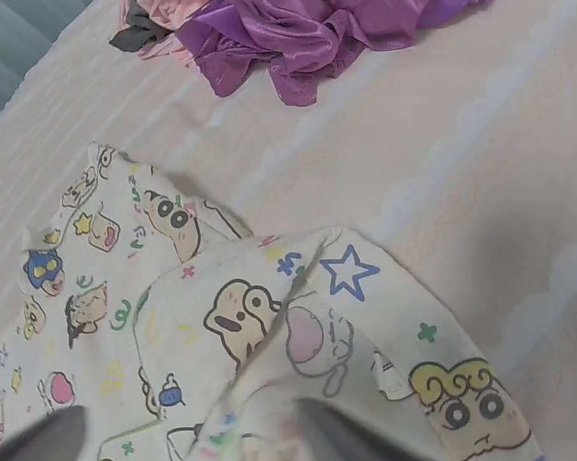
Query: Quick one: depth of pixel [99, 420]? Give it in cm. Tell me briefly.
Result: About 16.4 centimetres from the camera.
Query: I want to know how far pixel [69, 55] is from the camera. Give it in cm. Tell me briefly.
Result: I'd estimate 58.6 centimetres.
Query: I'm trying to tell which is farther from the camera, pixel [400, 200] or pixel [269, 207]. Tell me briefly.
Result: Pixel [269, 207] is deeper.
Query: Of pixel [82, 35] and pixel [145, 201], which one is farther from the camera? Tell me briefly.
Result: pixel [82, 35]
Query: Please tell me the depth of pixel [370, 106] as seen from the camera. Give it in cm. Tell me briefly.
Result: Around 19.6 centimetres.
